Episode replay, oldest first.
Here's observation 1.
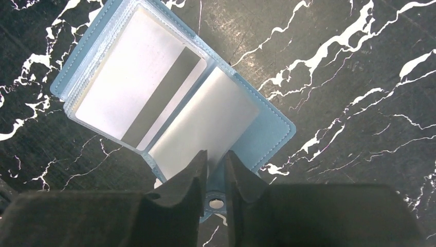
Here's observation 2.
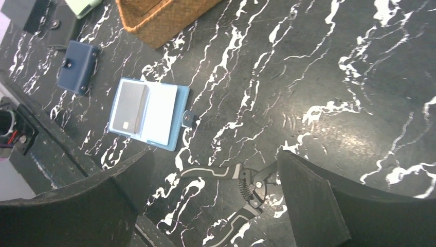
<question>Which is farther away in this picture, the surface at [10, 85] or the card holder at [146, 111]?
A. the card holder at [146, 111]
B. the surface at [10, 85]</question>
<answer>B.</answer>
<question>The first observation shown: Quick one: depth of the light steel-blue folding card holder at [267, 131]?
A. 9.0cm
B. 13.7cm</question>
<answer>B.</answer>
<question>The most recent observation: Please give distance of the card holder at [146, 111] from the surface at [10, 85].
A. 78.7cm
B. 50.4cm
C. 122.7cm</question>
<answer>B.</answer>
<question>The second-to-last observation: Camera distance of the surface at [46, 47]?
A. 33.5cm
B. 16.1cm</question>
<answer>B.</answer>
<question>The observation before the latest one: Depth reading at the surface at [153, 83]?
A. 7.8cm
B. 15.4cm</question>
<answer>B.</answer>
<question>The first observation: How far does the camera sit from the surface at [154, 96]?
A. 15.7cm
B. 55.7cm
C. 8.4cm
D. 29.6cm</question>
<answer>A.</answer>
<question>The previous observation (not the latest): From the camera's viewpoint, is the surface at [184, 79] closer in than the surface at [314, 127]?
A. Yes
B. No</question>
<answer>A.</answer>
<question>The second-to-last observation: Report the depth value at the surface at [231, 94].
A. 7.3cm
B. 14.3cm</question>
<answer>B.</answer>
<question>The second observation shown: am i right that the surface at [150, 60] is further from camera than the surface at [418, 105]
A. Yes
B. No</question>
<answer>A.</answer>
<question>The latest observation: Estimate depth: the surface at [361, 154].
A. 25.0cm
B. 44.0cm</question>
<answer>A.</answer>
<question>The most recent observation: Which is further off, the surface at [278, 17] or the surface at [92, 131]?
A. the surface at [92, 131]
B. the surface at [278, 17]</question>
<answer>A.</answer>
